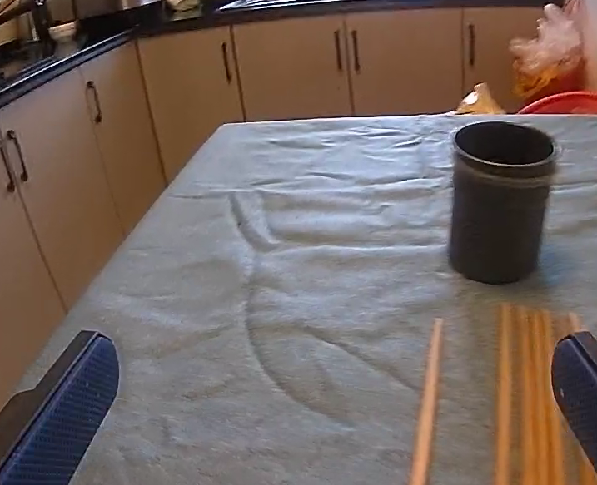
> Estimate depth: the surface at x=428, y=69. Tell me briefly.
Around 1506 mm.
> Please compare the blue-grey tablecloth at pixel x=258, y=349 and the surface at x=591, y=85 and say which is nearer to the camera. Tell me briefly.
The blue-grey tablecloth at pixel x=258, y=349 is the nearer one.
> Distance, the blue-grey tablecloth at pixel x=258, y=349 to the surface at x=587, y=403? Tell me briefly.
Somewhere around 266 mm.
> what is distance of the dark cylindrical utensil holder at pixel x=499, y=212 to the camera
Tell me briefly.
Its depth is about 330 mm.
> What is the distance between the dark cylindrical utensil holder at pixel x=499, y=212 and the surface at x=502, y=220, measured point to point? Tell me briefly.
They're about 7 mm apart.
